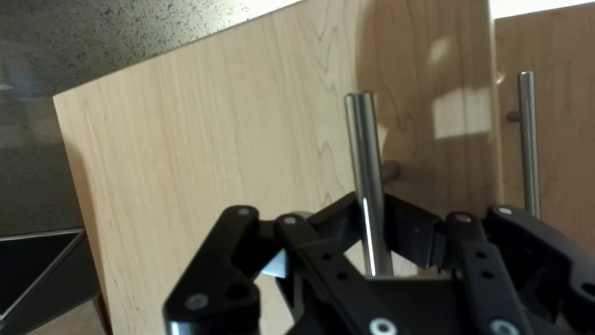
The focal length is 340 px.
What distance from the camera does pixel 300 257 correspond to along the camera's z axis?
10.0cm

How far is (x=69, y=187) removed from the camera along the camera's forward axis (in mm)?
712

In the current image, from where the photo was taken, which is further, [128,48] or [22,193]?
[22,193]

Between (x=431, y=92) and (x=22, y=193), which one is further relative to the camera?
(x=22, y=193)

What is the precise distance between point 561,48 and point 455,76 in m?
0.233

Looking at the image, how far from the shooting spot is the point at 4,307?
0.547 m

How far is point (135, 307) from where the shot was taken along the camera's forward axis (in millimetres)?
365

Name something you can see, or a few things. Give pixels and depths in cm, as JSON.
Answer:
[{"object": "twin wood door", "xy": [563, 158], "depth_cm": 32.1}]

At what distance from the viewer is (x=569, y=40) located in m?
0.301

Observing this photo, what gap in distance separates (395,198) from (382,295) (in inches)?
2.92

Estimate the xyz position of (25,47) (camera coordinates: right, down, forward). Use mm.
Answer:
(-529, -233, 658)

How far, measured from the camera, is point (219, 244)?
10.8 cm

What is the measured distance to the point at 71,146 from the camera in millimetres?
354

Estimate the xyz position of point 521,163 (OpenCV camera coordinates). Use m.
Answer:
(0.199, -0.005, 0.306)

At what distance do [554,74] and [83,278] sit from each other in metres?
0.790

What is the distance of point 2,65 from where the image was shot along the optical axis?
2.207 ft

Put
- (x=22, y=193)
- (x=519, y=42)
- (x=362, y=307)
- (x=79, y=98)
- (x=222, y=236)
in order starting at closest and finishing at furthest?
(x=362, y=307) < (x=222, y=236) < (x=519, y=42) < (x=79, y=98) < (x=22, y=193)

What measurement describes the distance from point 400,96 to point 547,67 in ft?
0.761
